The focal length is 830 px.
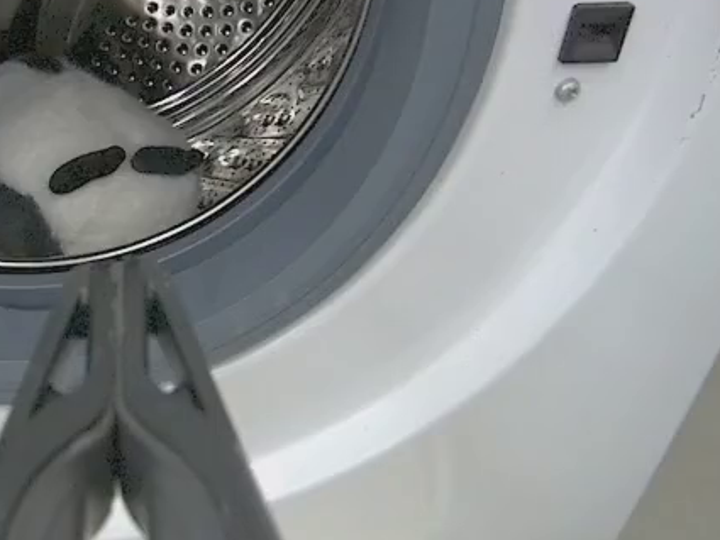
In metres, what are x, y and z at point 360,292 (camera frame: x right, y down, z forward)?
(-0.002, 0.010, 0.372)

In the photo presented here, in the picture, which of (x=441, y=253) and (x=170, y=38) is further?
(x=170, y=38)

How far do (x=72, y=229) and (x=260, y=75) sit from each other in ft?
0.836

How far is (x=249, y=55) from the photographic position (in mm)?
678

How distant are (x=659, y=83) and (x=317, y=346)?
171 millimetres

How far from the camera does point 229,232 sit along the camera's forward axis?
15.56 inches

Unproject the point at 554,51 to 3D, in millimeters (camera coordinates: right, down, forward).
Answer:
(68, -79, 325)

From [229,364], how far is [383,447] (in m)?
0.084

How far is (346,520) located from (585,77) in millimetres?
239

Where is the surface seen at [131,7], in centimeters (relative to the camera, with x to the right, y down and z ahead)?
(-18.4, -21.4, 64.6)

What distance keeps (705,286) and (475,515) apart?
160 mm

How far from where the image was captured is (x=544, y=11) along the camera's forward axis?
314mm

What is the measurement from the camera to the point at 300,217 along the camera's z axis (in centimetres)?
36.3

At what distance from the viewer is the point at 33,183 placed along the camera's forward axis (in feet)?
1.604

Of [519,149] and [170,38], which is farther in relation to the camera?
[170,38]

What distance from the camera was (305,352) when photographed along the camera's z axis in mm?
385

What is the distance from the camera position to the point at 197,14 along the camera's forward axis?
0.664 metres

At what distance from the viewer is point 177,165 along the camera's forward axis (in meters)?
0.518

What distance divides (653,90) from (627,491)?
9.00 inches

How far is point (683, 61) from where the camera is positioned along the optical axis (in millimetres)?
334
